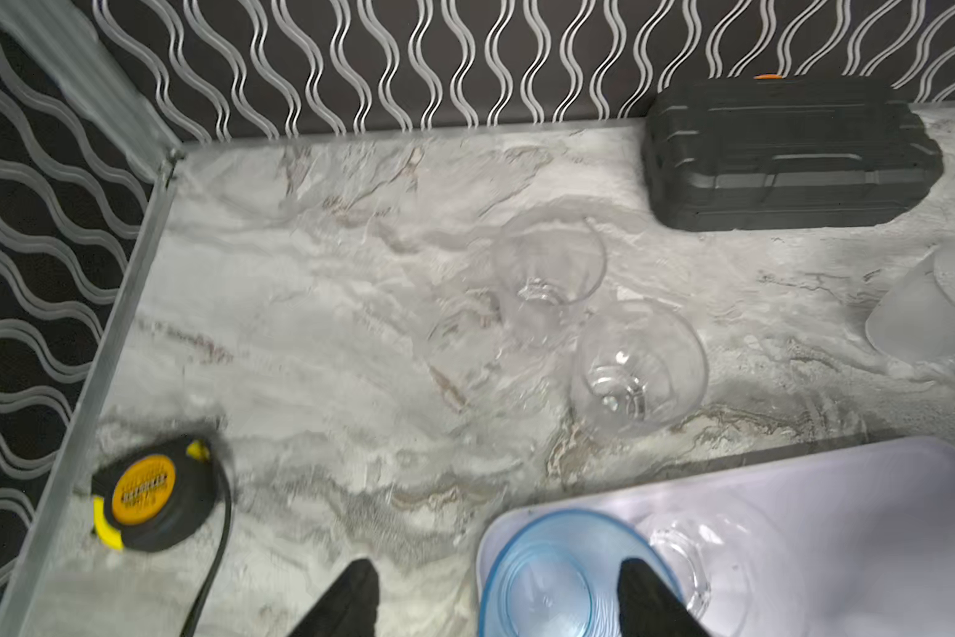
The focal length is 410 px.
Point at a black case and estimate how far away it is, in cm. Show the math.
Position in the image: (803, 152)
Endpoints: (790, 79), (794, 227)
Apparent span = √((794 - 790)² + (227 - 79)²) = 148 px
True span ≈ 14.1 cm
Distance = focal length × true span / apparent span = 410 × 14.1 / 148 = 39.1 cm
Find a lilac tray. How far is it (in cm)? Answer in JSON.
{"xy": [930, 592], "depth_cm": 28.4}
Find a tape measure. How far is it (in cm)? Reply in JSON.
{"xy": [158, 491], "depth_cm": 28.2}
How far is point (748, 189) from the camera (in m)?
0.37
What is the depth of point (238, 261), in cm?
40.7
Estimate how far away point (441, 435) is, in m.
0.33
